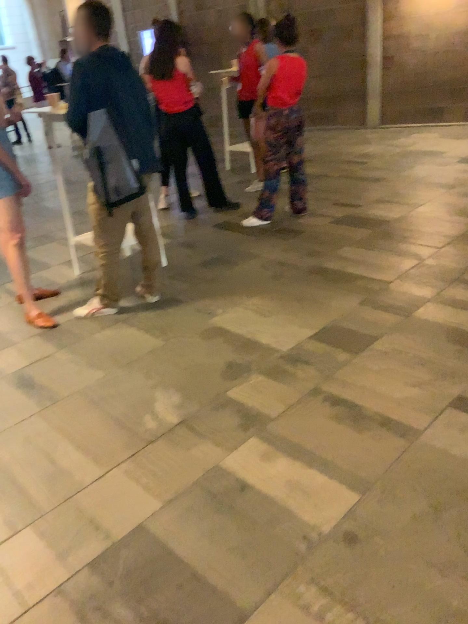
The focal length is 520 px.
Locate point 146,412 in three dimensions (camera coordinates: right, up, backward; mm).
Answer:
(-387, -477, -2322)

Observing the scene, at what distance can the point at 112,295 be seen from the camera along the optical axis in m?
3.25

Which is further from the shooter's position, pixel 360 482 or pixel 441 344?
pixel 441 344

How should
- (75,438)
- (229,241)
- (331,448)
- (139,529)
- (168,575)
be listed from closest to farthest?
1. (168,575)
2. (139,529)
3. (331,448)
4. (75,438)
5. (229,241)

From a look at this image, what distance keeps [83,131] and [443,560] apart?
2600mm

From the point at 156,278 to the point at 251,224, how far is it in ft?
4.12

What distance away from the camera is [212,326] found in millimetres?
2980

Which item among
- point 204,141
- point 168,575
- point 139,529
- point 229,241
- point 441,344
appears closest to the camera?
point 168,575

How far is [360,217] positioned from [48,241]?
112 inches

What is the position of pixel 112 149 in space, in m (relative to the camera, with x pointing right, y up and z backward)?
(-0.65, 0.84, -2.78)

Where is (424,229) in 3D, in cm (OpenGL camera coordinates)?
(147, 59, -401)

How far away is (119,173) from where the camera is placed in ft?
9.18

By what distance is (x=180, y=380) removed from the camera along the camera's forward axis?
252 centimetres

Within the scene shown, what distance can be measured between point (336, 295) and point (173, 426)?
4.73 ft

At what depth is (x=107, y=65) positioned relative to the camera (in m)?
2.77

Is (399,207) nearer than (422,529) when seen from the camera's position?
No

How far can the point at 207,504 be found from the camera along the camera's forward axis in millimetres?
1802

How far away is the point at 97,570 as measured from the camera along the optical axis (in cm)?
161

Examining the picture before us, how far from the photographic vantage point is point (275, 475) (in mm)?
1892

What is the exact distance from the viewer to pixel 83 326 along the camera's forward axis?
3.17 meters

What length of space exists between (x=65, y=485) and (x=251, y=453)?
71cm

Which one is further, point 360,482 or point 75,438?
point 75,438

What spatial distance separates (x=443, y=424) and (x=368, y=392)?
0.35 meters
